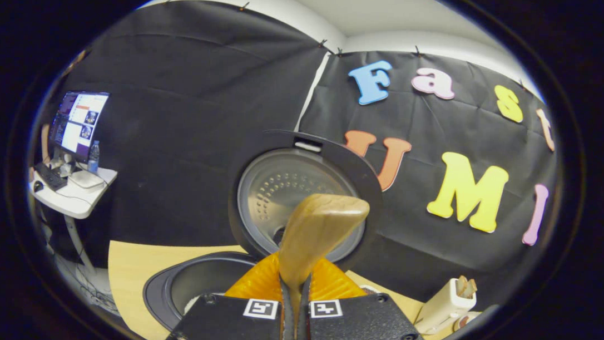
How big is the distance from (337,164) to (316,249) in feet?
0.429

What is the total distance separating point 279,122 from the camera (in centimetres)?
106.2

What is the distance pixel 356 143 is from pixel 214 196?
82.3 centimetres

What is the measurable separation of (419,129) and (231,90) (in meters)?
1.014

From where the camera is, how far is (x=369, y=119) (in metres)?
0.864

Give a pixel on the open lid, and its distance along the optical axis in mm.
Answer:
(296,192), 247 mm

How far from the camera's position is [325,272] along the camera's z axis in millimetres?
101

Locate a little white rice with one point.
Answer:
(191, 304)

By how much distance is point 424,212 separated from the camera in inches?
22.78

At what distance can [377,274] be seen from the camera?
58.2 cm

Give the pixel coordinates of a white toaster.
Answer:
(446, 305)

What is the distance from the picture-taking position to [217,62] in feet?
2.698

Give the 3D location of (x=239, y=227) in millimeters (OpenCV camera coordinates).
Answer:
(-100, 105, 262)

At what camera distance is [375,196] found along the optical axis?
189 mm

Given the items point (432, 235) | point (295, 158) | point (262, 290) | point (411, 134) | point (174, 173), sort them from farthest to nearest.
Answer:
1. point (174, 173)
2. point (411, 134)
3. point (432, 235)
4. point (295, 158)
5. point (262, 290)

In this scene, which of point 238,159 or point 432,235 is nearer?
point 238,159

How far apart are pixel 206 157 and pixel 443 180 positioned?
1150 millimetres

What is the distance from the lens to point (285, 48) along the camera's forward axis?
91.9 cm

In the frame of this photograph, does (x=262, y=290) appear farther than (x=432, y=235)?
No

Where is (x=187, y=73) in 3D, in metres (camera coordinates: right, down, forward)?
(-0.655, -0.660, 0.739)
